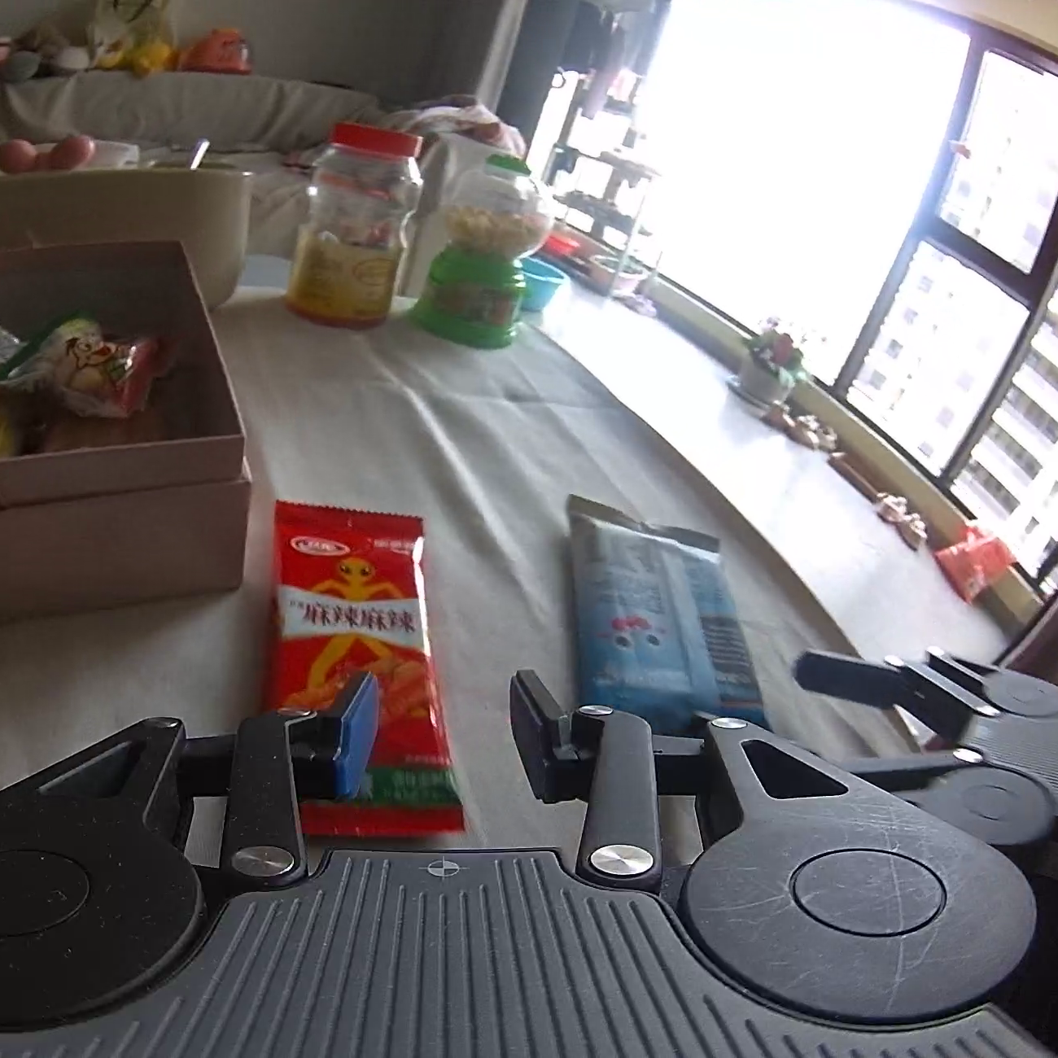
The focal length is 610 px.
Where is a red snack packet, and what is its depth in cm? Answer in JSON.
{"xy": [358, 644], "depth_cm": 20.1}
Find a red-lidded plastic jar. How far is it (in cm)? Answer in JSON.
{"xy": [358, 237], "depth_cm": 38.8}
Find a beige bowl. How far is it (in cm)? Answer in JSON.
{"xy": [195, 220], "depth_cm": 32.2}
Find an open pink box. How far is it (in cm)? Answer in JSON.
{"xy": [32, 497], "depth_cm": 15.2}
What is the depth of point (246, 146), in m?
1.57
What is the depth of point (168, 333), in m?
0.32
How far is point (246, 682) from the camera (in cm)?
19.0
